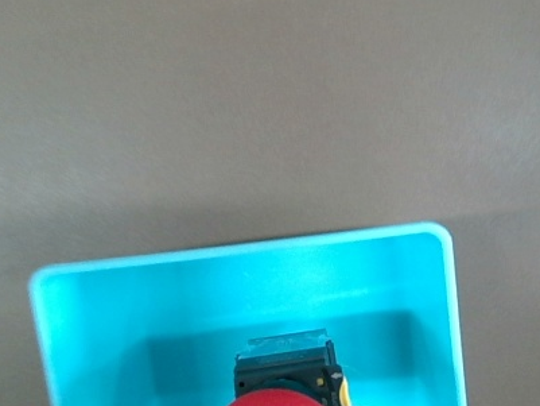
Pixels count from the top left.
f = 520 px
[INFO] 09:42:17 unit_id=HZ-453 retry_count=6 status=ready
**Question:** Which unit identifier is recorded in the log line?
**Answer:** The recorded unit identifier is HZ-453.

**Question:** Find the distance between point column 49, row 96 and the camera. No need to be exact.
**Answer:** about 10in

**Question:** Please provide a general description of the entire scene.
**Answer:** An open, bright cyan container with rounded corners occupies the lower part of the view, and the area beyond it is otherwise bare. At the bottom edge, a dark device with a rounded red part and a touch of yellow is visible in front of the container's interior.

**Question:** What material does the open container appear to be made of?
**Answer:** Smooth plastic

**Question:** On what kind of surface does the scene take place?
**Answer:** A plain greyish-brown surface

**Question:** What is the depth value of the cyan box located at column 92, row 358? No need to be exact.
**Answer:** about 8in

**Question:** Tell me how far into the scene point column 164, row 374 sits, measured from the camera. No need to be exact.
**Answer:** about 10in

